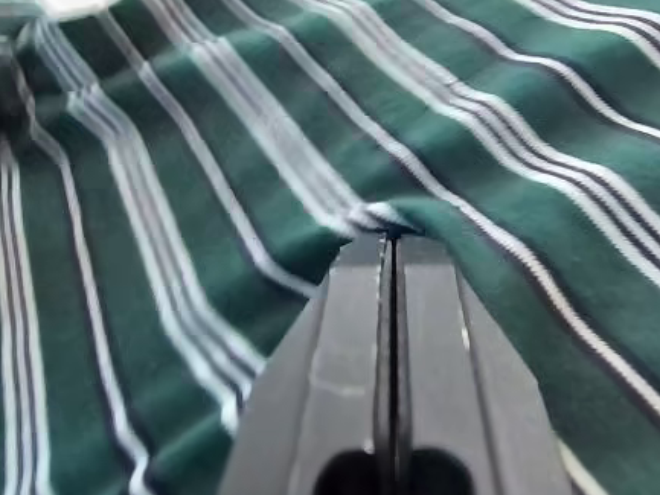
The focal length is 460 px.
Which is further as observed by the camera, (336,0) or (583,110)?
(336,0)

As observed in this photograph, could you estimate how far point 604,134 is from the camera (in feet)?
0.332

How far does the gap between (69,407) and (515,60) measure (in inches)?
5.76

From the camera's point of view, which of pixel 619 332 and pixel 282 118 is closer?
pixel 619 332

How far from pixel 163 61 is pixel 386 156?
0.312 feet

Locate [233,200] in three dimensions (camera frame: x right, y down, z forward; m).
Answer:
(-0.026, -0.013, 0.129)

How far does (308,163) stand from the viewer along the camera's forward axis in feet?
0.415

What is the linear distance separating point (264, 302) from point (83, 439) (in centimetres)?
5.6

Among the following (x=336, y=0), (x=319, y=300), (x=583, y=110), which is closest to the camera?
(x=319, y=300)

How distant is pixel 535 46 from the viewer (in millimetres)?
121

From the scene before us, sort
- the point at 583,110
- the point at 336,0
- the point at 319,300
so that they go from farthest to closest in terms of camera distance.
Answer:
the point at 336,0 > the point at 583,110 > the point at 319,300

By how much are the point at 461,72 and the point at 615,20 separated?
43mm

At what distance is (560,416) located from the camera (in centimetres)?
8.0

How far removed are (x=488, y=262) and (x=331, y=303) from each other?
0.130ft

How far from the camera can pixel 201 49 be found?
162mm

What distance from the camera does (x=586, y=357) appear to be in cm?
8.3

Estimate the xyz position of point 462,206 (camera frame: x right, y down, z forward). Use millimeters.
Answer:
(30, -9, 103)

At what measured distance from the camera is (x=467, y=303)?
68mm

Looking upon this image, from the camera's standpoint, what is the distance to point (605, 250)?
8.9 centimetres

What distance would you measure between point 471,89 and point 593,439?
0.287ft

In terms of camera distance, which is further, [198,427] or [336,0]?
[336,0]

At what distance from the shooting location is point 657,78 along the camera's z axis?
10.3 cm

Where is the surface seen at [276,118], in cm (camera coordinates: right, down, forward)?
(-1.6, -3.8, 13.9)
